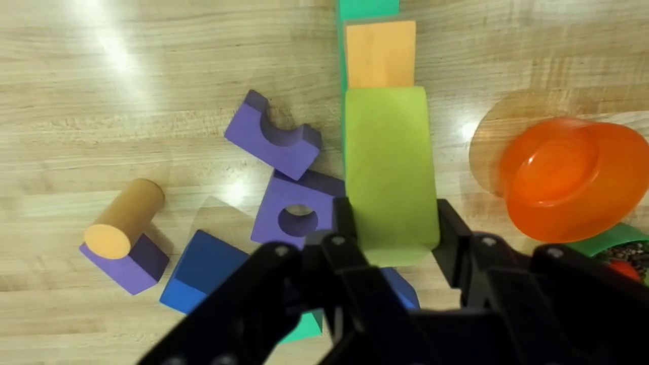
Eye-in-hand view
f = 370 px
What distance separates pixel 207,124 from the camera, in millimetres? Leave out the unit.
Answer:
346
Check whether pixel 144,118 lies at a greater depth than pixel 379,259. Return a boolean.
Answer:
True
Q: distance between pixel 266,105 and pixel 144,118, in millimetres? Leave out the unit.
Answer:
117
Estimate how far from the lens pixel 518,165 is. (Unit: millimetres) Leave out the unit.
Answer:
321
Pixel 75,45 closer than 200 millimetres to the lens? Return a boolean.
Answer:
False
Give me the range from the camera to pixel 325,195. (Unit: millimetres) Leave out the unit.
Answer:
340
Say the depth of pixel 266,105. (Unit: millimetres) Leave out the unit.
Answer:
326
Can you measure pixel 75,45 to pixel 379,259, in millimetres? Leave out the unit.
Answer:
313
